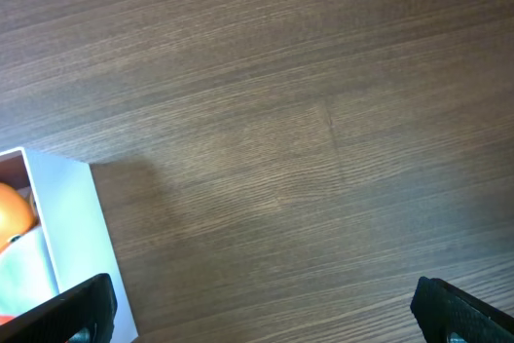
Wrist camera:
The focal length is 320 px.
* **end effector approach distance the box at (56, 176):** 17.4 centimeters
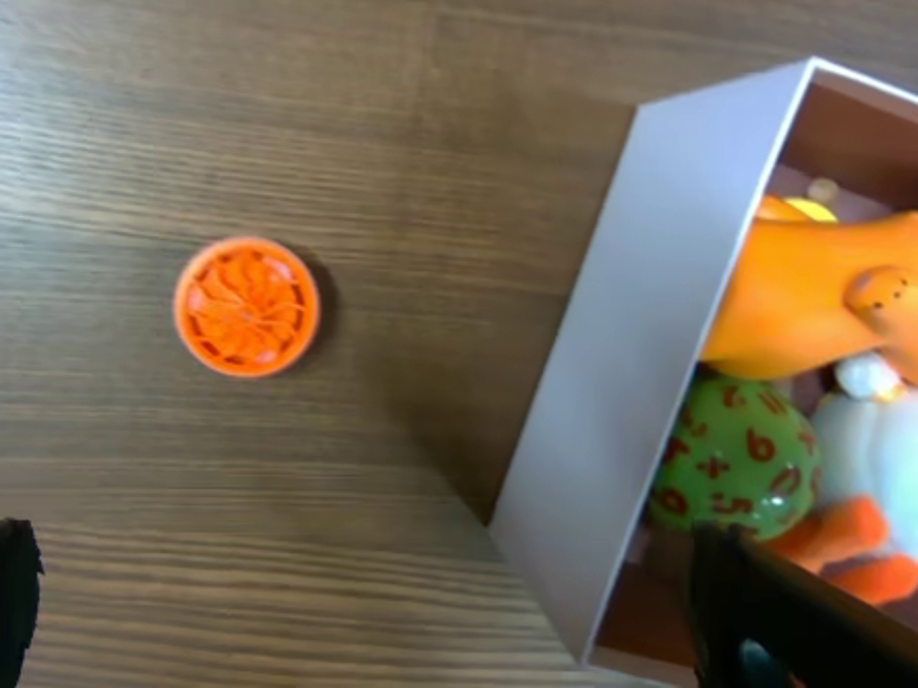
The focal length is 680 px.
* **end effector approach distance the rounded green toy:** 11.4 centimeters
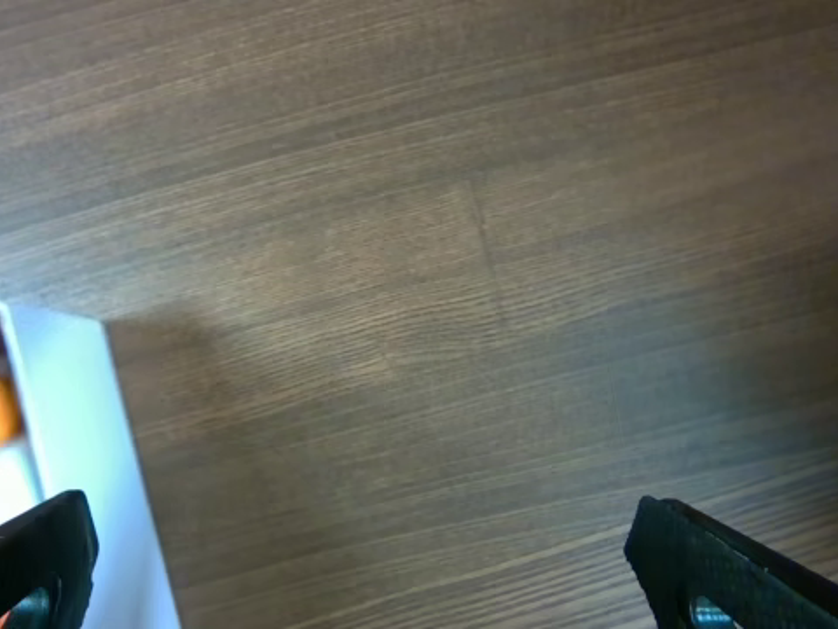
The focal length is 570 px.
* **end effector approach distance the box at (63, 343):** 18.1 centimeters
